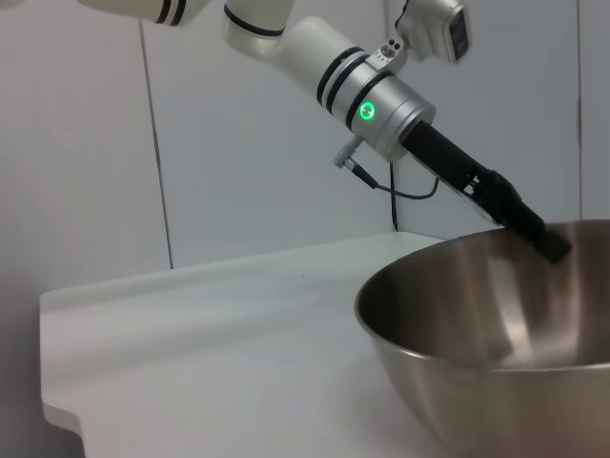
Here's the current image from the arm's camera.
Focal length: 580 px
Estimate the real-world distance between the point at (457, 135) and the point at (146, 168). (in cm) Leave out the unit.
47.2

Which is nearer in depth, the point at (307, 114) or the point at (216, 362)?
point at (216, 362)

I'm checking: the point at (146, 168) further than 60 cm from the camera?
Yes

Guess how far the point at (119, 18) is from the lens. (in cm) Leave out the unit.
81.9

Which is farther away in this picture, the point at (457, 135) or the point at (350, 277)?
point at (457, 135)

